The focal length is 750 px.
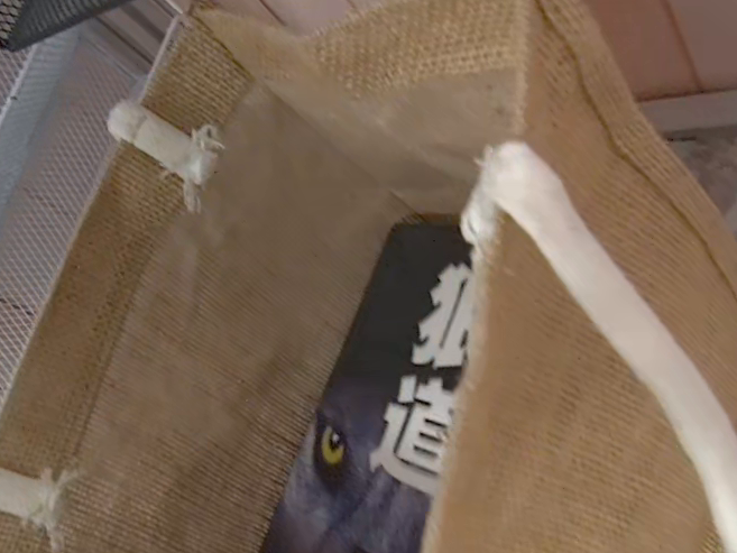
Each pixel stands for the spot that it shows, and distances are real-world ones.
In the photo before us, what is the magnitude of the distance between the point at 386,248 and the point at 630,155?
0.500 ft

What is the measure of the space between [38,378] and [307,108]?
140 mm

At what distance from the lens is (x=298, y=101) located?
11.93 inches

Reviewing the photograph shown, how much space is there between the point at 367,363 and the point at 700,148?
212 mm

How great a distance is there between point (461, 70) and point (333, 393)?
175mm

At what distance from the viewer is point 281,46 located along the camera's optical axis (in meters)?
0.266

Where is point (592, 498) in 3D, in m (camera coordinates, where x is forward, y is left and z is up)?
(0.235, -0.072, -0.067)

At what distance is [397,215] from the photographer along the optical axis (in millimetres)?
361

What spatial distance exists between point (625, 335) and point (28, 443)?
0.220m

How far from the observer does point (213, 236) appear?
31.9 cm

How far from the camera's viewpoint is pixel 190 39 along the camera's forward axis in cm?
30.6

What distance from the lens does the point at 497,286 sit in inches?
6.38

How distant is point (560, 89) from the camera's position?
0.192 meters

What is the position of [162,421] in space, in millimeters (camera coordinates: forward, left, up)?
(311, 86, -57)

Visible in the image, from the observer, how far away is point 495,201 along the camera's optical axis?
0.161 m

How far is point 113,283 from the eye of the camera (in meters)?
0.302

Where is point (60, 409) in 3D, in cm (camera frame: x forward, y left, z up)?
(28.6, 11.8, -4.9)
